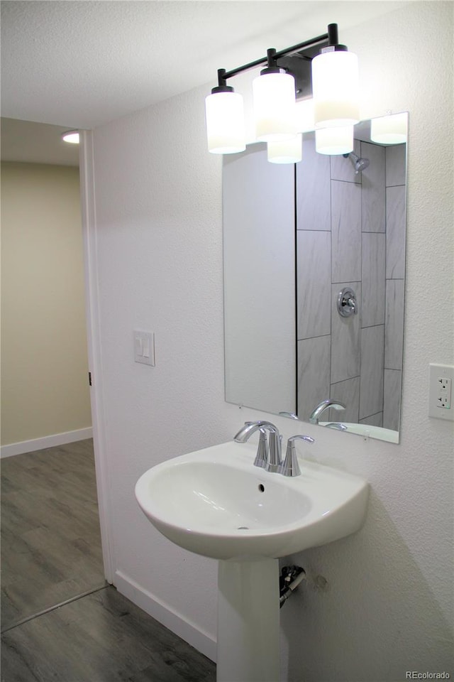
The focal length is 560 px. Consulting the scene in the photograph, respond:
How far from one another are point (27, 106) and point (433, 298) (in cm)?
162

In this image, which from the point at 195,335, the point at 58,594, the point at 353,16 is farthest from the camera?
the point at 58,594

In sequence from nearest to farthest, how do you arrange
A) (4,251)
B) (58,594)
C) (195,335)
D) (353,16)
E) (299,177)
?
(353,16), (299,177), (195,335), (58,594), (4,251)

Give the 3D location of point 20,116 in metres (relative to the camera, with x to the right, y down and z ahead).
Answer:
(-0.81, -0.88, 2.19)

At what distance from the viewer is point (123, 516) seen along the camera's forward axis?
257 centimetres

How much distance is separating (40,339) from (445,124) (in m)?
3.74

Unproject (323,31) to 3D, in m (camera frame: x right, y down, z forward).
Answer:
(0.26, -0.82, 1.48)

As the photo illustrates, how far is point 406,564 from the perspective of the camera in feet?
4.84

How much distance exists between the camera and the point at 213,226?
6.36ft

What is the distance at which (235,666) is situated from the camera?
1.58m

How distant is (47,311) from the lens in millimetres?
4441

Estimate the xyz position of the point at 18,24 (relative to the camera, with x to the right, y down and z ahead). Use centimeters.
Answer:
(-51, -78, 138)

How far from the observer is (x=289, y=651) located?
5.93 ft

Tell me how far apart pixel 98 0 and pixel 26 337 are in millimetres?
3421

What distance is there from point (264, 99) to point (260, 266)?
20.6 inches

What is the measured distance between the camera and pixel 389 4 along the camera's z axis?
1.33m

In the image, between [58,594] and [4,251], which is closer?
[58,594]

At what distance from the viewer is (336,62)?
1326 mm

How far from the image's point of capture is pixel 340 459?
162 centimetres

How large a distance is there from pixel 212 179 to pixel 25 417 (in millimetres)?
3149

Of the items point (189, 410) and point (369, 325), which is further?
point (189, 410)

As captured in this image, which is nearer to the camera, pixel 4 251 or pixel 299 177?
pixel 299 177

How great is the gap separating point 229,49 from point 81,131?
3.64 ft
